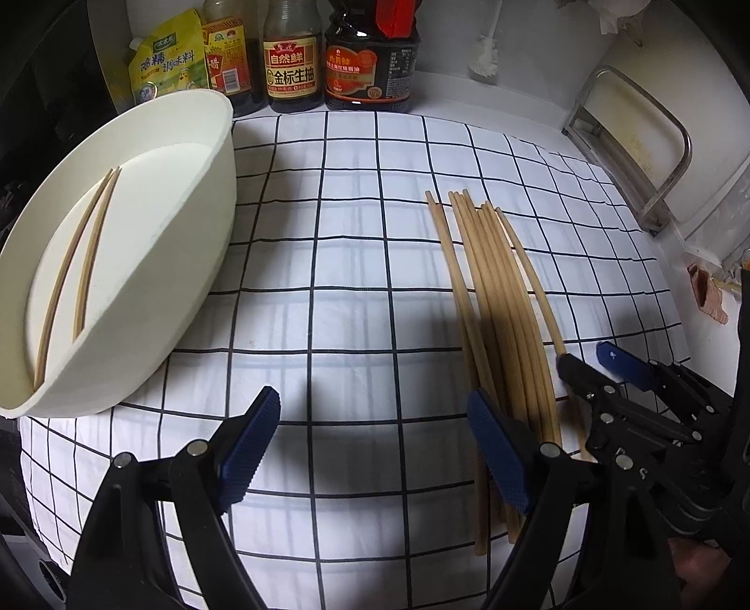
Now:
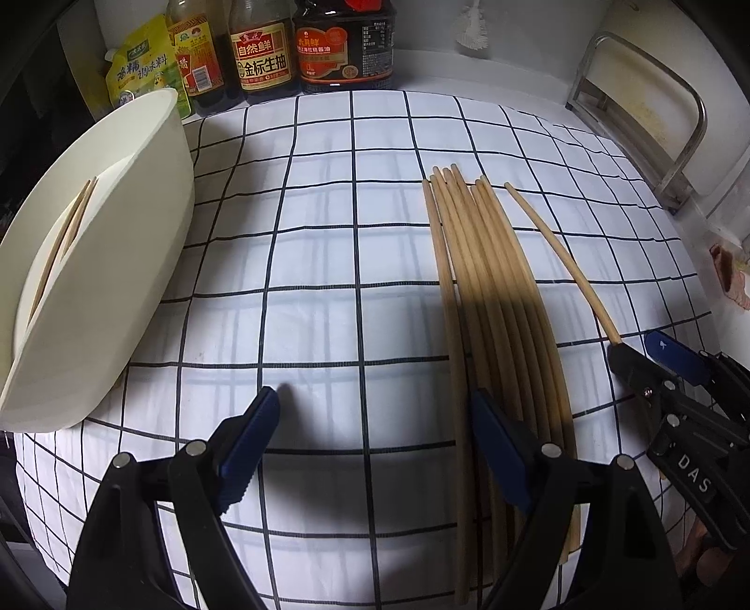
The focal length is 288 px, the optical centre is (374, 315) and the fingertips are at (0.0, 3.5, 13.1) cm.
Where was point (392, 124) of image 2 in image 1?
[412, 147]
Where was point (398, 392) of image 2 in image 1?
[424, 374]
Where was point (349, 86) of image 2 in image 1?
[372, 105]
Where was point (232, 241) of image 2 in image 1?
[276, 243]
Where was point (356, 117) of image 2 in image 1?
[381, 138]
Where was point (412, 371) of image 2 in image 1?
[434, 358]
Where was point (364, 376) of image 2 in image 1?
[397, 361]
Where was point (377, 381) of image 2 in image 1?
[407, 365]
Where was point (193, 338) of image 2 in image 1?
[243, 327]
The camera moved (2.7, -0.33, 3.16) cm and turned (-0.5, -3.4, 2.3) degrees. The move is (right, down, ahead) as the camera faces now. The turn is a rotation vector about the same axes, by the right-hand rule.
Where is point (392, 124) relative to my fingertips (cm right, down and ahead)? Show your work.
In image 1: (412, 147)
Lens distortion: too large to triangulate
Depth ≈ 19.3 cm
Right of the camera ≈ 1.4 cm
Down from the camera ≈ -15.2 cm
From the fingertips = (right, down, depth) − fingertips = (1.4, -15.2, 19.3) − (0.0, 3.5, 13.1) = (1.4, -18.7, 6.2) cm
Between the fingers? no
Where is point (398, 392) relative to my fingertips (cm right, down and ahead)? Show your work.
In image 1: (424, 374)
Lens distortion: small
Corrected for the turn = (424, 374) rotated by (0.5, 3.4, -2.3) degrees = (444, 370)
Parallax in x = 444 − 398 = 46 px
Pixels from centre = 444 − 374 = 70 px
Depth = (focal length × move right − pixels from centre × move ahead) / parallax = (288 × 2.7 − 70 × 3.16) / 46 = (777.6 − 221.2) / 46 = 556.4 / 46 = 12.1 cm
Right of the camera = (x − centre x) × depth / focal length = (398 − 374) × 12.1 / 288 = 1.0 cm
Down from the camera = (y − centre y) × depth / focal length = (392 − 315) × 12.1 / 288 = 3.2 cm
From the fingertips = (right, down, depth) − fingertips = (1.0, 3.2, 12.1) − (0.0, 3.5, 13.1) = (1.0, -0.3, -1.0) cm
Between the fingers? yes
